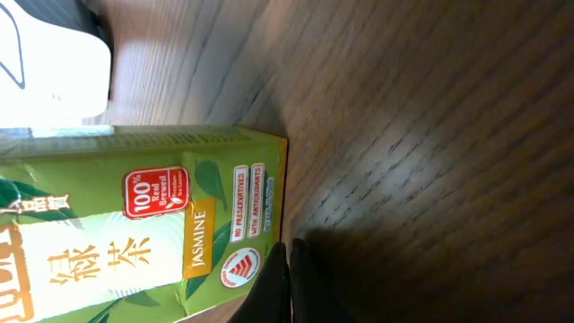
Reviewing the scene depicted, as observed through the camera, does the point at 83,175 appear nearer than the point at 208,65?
Yes

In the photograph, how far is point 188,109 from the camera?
15.6 centimetres

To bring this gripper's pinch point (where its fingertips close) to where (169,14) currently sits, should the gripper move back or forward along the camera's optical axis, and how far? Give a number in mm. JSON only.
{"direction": "forward", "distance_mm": 70}

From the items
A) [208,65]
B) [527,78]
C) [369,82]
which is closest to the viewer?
[527,78]

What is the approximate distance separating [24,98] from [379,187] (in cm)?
33.6

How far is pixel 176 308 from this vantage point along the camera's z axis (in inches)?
3.34

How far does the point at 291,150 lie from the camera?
0.098 m

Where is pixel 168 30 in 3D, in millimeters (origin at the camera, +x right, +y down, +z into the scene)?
(-68, -76, 169)

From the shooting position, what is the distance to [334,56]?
0.081 meters

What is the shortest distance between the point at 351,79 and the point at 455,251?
0.156 ft

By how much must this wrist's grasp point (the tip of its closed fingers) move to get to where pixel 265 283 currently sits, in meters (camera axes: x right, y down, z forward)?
(-0.004, -0.006, -0.028)

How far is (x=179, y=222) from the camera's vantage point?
78 mm

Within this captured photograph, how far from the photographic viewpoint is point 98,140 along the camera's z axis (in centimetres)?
7.2

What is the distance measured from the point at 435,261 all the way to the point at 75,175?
8.1cm

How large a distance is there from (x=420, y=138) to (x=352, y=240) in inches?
1.33

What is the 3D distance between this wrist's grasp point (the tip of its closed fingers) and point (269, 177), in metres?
0.030

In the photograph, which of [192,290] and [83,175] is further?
[192,290]

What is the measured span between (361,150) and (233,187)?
3.8 cm

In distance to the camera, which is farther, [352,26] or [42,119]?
[42,119]

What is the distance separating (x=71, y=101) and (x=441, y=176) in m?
0.325

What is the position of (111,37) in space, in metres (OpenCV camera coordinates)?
(-0.165, -0.118, 0.276)

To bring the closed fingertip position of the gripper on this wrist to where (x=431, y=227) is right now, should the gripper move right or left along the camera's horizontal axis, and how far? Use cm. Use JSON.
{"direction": "right", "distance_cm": 3.3}

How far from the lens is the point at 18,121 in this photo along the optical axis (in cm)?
28.7

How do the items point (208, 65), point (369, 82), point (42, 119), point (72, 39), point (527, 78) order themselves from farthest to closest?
point (42, 119)
point (72, 39)
point (208, 65)
point (369, 82)
point (527, 78)

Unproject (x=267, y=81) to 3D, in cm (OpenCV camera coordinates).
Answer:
(-0.6, -2.8, 10.4)

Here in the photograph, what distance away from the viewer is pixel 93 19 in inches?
10.42

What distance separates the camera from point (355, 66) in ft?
0.249
